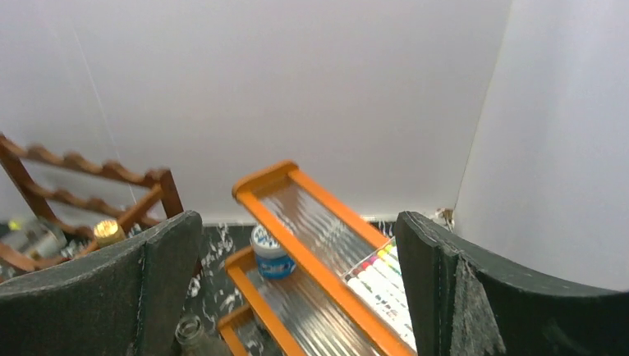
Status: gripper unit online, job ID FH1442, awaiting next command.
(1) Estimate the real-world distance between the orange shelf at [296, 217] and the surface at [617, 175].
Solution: 366 mm.
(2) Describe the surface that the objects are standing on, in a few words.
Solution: A dark, speckled surface
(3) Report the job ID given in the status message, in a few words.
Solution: FH1442
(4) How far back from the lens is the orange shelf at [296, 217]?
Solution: 471 mm.
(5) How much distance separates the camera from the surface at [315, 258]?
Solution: 406 mm.
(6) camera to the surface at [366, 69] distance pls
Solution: 679 mm.
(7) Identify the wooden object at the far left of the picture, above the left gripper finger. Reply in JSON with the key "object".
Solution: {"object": "brown wooden rack with scalloped bars"}
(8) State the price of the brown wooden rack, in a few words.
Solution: Can't tell from the photo
